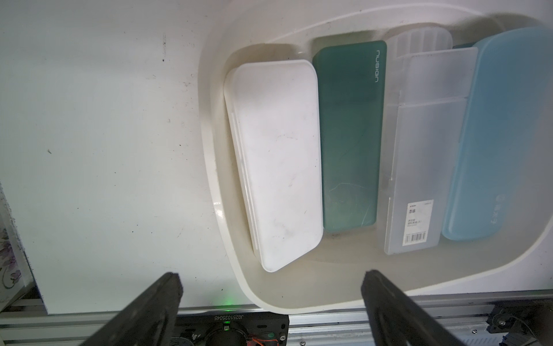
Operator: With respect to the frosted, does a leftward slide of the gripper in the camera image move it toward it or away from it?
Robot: away from it
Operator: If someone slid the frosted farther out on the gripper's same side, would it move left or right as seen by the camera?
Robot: right
